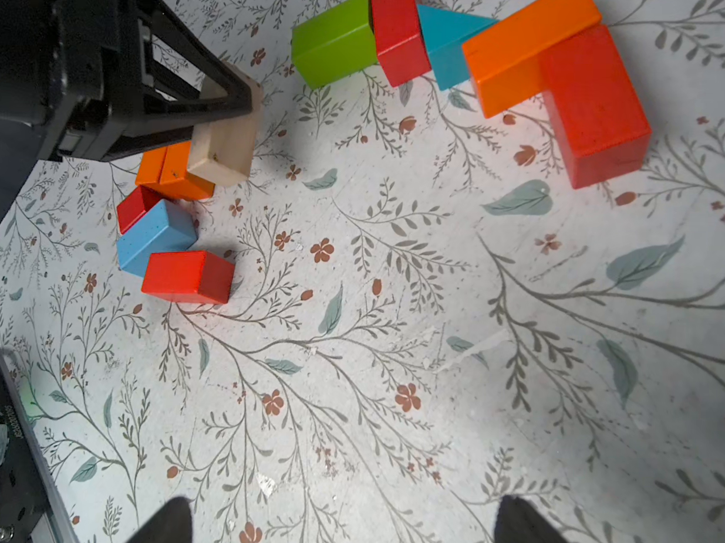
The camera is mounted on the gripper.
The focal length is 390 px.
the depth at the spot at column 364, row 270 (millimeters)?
243
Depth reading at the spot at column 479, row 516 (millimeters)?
177
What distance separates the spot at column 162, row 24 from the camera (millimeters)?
201
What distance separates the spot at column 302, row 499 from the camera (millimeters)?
214
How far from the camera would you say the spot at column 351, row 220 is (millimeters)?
258
